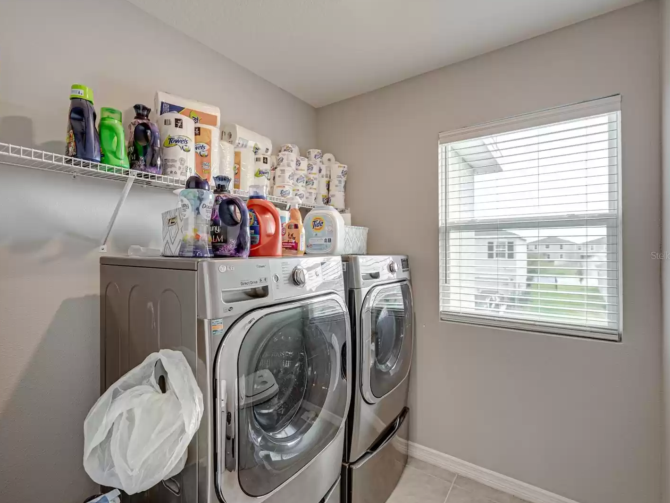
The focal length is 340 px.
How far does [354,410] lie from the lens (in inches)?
66.7

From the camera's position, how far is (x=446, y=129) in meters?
2.28

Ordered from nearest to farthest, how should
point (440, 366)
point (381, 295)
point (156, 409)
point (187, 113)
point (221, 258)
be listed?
point (156, 409) → point (221, 258) → point (187, 113) → point (381, 295) → point (440, 366)

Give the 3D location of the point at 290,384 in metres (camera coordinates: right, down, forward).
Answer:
(-0.18, 0.54, 1.36)

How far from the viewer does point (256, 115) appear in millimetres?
2293

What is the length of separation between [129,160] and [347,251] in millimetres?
1294

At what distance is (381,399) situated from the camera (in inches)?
74.3

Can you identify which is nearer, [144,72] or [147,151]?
[147,151]

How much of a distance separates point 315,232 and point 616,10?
1910 mm

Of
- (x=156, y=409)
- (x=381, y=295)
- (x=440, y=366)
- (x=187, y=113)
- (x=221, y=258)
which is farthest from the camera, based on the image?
(x=440, y=366)

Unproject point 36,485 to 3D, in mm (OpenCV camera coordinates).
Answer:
(-1205, 942, 1284)

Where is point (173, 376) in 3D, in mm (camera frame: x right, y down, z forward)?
(-501, 387, 1012)

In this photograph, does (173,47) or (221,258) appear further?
(173,47)

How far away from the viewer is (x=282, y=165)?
222 cm

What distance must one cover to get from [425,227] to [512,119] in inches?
31.9

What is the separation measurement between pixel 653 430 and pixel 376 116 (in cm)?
241

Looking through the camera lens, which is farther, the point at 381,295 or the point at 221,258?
the point at 381,295

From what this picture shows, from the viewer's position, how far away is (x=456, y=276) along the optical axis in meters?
2.28

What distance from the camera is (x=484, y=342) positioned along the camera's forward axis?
2.13 metres

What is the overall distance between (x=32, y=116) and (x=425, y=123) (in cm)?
214

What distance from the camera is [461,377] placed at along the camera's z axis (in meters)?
2.20

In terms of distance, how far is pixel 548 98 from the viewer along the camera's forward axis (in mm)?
1961

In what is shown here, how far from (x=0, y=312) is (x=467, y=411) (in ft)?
8.06
